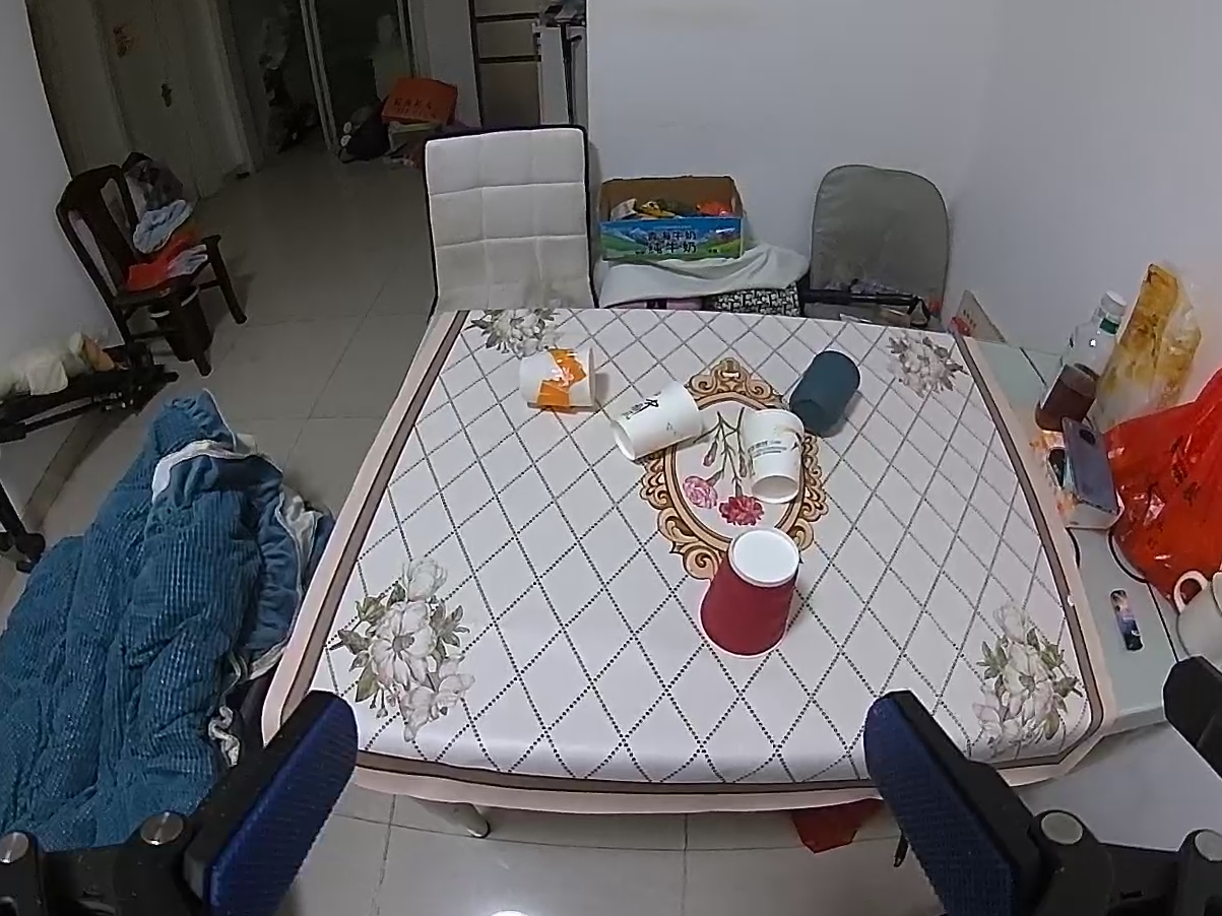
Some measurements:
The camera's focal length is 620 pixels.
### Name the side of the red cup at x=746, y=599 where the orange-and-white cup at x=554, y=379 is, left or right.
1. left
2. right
1.

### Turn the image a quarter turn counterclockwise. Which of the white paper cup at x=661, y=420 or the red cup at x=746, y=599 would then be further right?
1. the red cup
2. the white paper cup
1.

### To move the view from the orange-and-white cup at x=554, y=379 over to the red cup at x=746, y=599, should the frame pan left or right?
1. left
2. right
2.

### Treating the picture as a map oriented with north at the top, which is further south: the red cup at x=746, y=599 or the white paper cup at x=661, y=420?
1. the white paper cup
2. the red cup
2.

